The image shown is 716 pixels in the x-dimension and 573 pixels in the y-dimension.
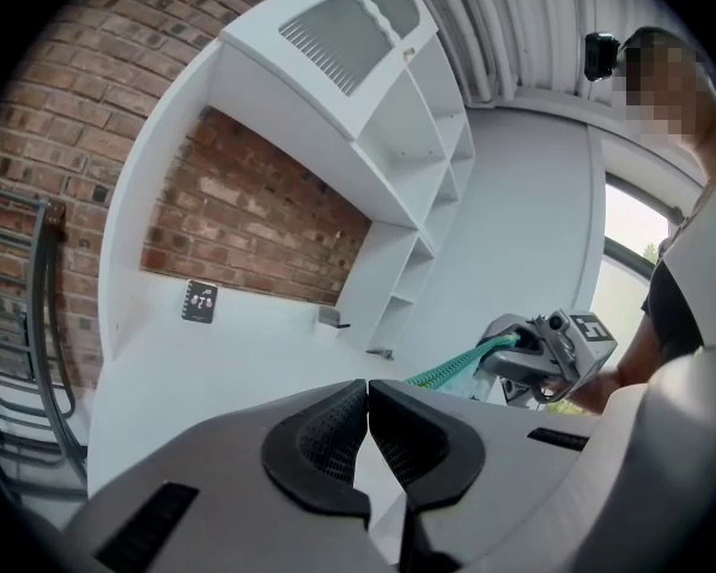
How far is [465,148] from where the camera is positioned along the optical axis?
2.472ft

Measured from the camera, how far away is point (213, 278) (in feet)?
1.59

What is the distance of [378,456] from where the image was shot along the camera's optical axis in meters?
0.26

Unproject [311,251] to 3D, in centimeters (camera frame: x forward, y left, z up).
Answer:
(71.7, 18.6, 14.3)

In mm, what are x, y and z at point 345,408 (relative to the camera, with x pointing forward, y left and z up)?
(84, 7, -63)

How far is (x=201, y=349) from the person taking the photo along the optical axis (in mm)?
305

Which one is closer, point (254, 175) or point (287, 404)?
point (287, 404)

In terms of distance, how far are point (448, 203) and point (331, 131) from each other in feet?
2.54

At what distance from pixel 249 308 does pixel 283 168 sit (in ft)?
1.51

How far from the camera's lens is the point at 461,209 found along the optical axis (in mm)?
906

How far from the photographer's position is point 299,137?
1.116 feet

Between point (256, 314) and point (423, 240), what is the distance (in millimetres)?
662

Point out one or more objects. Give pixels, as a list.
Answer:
- zipper (460, 368)

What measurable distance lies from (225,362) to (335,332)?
38.1 cm

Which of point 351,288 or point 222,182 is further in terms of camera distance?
point 351,288

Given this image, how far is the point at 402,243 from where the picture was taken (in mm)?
659

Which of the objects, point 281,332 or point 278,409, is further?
point 281,332

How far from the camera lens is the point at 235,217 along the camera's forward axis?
470 mm
